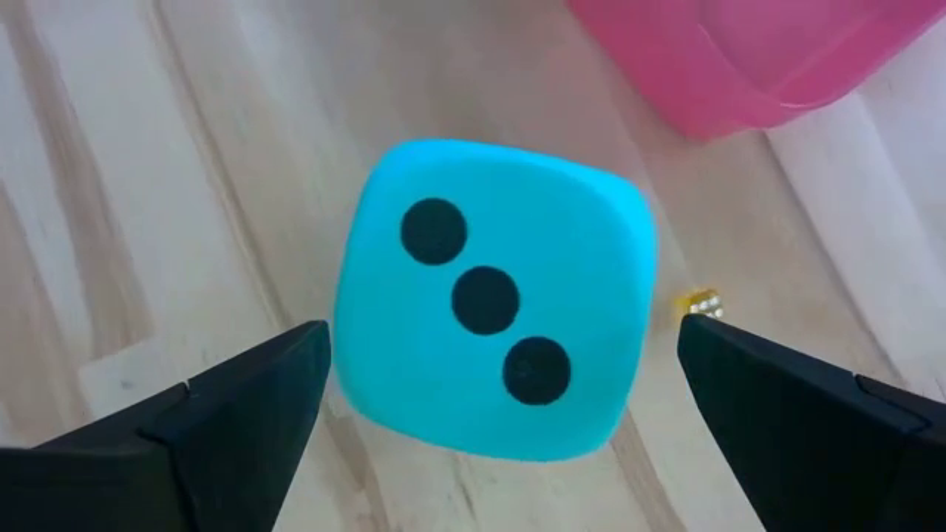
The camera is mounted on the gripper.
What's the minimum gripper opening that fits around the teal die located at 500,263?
Around 0.075 m.
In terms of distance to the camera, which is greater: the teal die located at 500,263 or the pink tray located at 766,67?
The pink tray.
